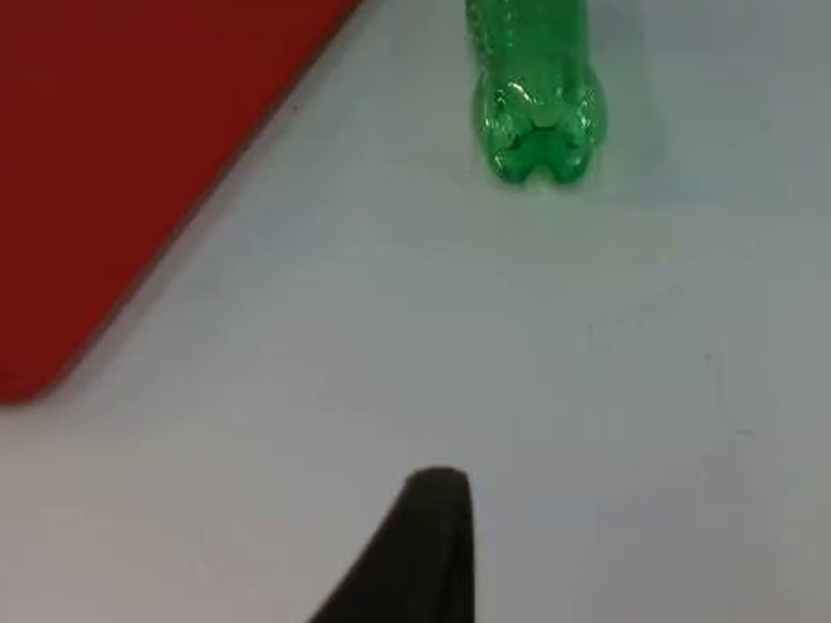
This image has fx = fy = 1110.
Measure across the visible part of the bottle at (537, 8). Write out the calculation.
Physical span: about 5.5 cm
Endpoints: (468, 14), (583, 5)
Apparent span = sqrt((583 - 468)^2 + (14 - 5)^2) = 115 px
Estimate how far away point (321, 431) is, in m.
0.435
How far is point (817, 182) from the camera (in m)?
0.508
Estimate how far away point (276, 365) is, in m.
0.456
